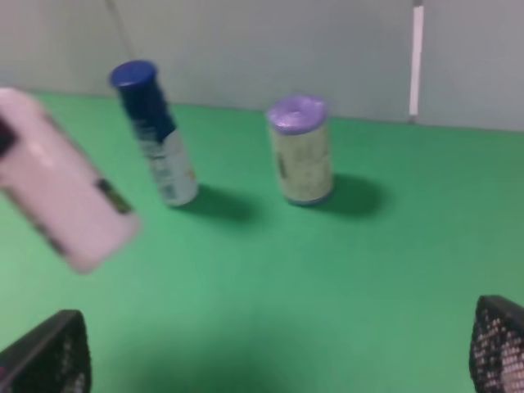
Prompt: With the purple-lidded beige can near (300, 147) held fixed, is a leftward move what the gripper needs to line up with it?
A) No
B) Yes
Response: A

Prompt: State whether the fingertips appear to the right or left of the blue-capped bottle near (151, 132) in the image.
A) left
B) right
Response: B

